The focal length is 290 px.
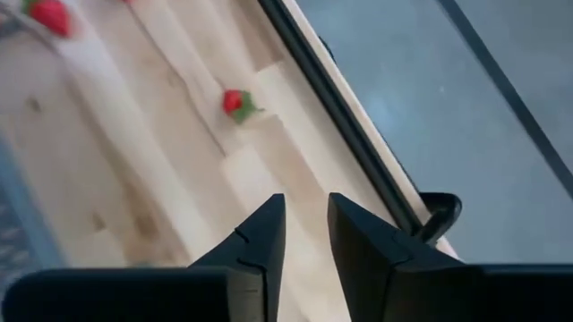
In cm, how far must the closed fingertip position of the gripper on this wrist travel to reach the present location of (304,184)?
22.7

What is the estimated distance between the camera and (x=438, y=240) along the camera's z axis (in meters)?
0.325

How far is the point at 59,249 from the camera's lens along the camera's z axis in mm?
296

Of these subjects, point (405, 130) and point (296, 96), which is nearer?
point (296, 96)

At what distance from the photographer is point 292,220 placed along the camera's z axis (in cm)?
32.8

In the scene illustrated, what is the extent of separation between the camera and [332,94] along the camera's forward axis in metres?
0.340

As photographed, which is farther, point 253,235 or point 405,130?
point 405,130

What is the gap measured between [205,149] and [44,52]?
0.681ft

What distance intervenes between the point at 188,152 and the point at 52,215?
15.1 centimetres

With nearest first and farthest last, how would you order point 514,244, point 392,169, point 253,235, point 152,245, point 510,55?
point 253,235
point 152,245
point 392,169
point 514,244
point 510,55

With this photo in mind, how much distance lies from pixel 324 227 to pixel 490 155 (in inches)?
53.11

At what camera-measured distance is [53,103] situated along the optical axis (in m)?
0.313

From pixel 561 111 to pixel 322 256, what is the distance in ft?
5.686

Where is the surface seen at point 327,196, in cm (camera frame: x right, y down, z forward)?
(4.8, 4.1, 33.7)

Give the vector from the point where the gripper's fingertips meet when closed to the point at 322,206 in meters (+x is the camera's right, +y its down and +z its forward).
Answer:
(0.032, 0.034, 0.225)

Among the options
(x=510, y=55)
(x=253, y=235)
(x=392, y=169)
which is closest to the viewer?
(x=253, y=235)

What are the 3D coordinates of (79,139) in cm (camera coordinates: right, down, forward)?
(-22.3, -2.2, 31.1)

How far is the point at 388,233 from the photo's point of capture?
72 mm

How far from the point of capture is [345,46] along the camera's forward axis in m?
1.318

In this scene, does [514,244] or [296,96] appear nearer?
[296,96]

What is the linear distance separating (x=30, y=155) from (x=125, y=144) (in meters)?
0.095

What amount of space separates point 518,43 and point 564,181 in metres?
0.704

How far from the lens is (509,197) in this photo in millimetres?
1314

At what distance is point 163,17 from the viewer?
1.118ft

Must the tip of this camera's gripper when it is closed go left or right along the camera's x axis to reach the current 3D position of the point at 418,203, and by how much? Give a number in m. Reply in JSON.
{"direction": "right", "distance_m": 0.143}

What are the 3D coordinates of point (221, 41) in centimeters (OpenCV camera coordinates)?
(-7.6, -14.1, 34.5)

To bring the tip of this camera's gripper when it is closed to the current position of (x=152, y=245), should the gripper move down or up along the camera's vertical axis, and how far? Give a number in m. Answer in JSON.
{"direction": "down", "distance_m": 0.072}
